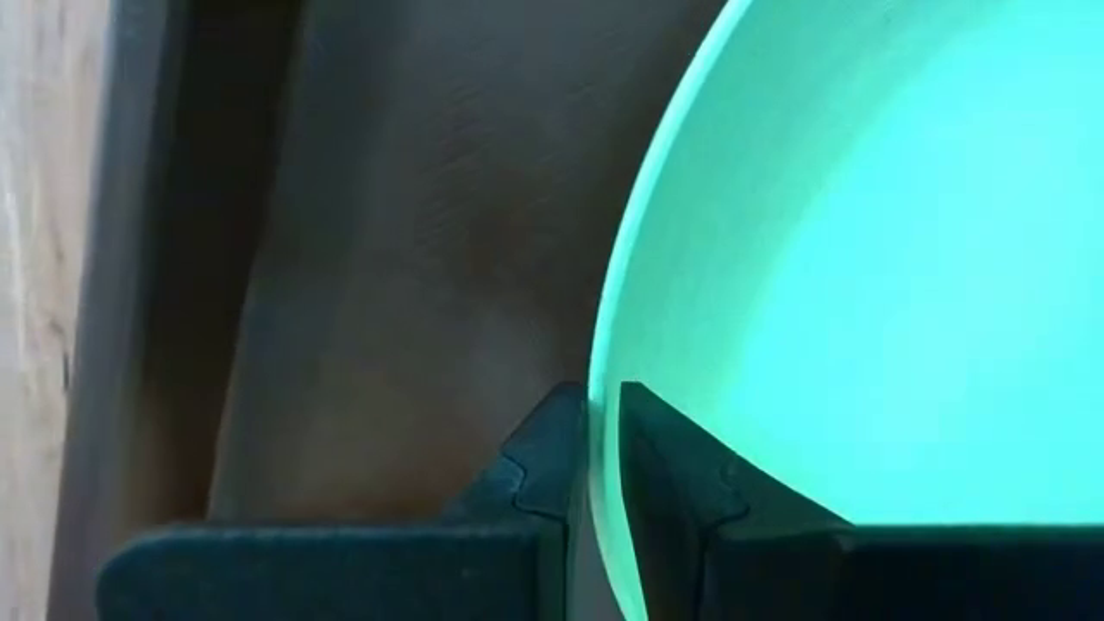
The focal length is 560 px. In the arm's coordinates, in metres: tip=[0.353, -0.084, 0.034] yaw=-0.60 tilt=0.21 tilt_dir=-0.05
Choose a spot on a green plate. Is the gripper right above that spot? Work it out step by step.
Green plate: at (853, 295)
Spot straight below the gripper: (573, 359)
Error right in the image: about 0.062 m
Error up in the image: about 0.019 m
Image right, in the arm's axes = (cos(yaw), sin(yaw)) = (cos(-0.60), sin(-0.60)) = (0.825, -0.565)
Image up, in the arm's axes = (-sin(yaw), cos(yaw)) = (0.565, 0.825)
Move = error right * image right + error up * image up = 0.062 * (0.825, -0.565) + 0.019 * (0.565, 0.825) = (0.062, -0.019) m
Goal = tip + move = (0.353, -0.084) + (0.062, -0.019) = (0.415, -0.103) m
Length of the move = sqrt(0.062^2 + (-0.019)^2) = 0.065 m
Lined up (within 0.02 m)? 0.065 >= 0.02, so no
